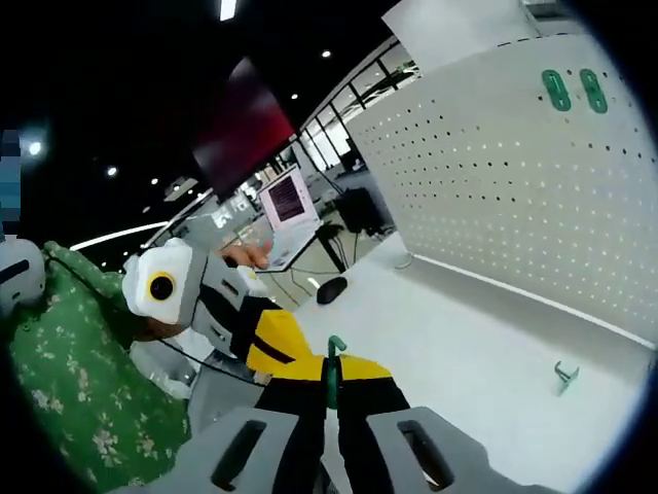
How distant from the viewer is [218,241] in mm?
5193

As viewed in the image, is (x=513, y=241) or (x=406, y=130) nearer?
(x=513, y=241)

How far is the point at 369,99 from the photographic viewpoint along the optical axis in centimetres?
353.7

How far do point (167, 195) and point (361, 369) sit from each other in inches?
223.81

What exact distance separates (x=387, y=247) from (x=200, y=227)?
19.089ft

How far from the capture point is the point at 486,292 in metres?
0.33

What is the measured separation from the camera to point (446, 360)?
0.27 metres

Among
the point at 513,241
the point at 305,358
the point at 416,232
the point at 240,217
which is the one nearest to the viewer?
the point at 305,358

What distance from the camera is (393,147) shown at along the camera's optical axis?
0.36 m

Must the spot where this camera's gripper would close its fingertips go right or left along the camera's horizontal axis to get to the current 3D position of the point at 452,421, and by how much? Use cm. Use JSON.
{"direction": "right", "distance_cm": 14.6}

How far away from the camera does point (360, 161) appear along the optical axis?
264.2cm

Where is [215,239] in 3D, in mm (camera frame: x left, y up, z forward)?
(3106, 409, 5176)

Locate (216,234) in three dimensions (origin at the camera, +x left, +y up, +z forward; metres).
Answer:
(3.070, 0.544, 5.164)

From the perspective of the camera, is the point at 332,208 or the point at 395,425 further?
the point at 332,208

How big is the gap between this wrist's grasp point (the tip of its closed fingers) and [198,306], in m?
0.15

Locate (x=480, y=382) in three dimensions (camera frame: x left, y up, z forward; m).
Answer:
(-0.206, -0.178, 0.211)

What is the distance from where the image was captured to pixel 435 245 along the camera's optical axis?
44.1cm

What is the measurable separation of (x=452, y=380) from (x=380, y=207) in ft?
8.04

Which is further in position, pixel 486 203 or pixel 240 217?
pixel 240 217

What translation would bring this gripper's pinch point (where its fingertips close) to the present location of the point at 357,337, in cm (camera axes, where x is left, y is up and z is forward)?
(-3.9, -11.3, 29.4)

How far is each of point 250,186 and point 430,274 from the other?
5.56 m

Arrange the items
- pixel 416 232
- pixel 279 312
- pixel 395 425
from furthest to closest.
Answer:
pixel 416 232 → pixel 279 312 → pixel 395 425

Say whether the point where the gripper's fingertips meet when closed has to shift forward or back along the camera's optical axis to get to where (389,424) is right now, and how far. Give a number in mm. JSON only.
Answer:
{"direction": "back", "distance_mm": 79}

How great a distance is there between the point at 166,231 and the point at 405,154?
667.3cm

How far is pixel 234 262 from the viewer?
0.624ft

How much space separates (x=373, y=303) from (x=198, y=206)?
5.99 m

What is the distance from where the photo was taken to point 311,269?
2869mm
